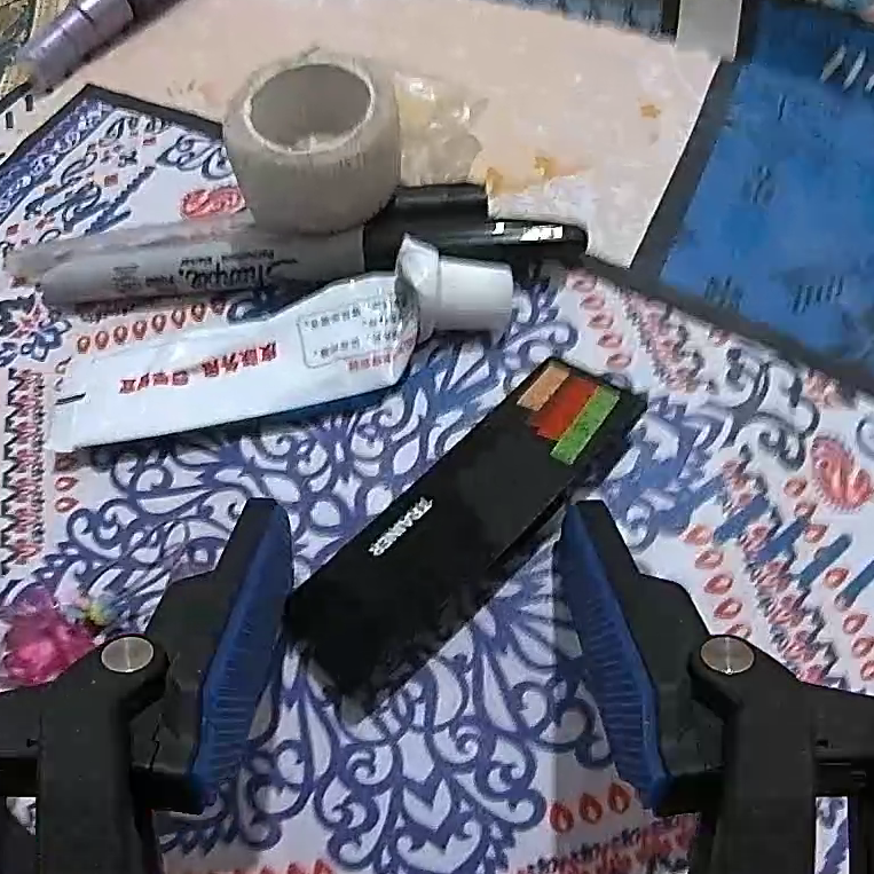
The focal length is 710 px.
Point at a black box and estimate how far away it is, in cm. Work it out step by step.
Location: (458, 528)
Opposite edges: (421, 475), (512, 574)
Apparent size = sqrt((512 - 421)**2 + (574 - 475)**2) = 134 px
True size ~ 2.4 cm
Distance = focal length * true size / apparent size = 710 * 2.4 / 134 = 12.7 cm
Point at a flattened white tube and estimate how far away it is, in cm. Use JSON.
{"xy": [253, 357], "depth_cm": 14.4}
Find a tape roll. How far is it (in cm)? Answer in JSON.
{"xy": [312, 152], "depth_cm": 13.2}
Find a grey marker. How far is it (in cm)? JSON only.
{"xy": [212, 269], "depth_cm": 15.3}
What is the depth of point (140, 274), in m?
0.156
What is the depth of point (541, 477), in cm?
12.3
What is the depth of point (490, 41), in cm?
20.5
